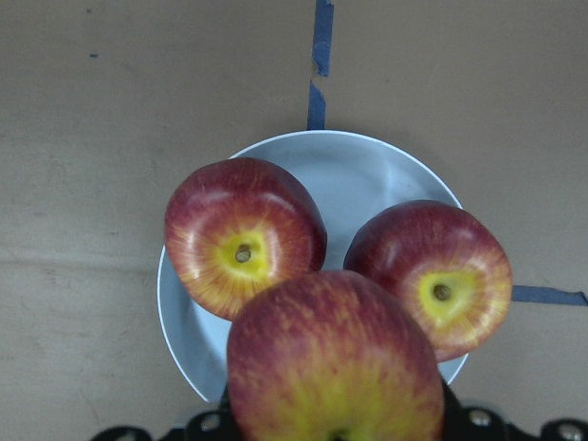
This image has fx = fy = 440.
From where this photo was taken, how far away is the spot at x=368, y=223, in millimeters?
224

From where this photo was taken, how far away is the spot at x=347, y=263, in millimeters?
220

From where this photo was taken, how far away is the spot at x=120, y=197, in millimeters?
260

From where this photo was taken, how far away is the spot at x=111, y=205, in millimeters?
261

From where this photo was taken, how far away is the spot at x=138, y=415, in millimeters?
283

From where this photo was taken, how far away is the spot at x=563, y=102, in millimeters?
250

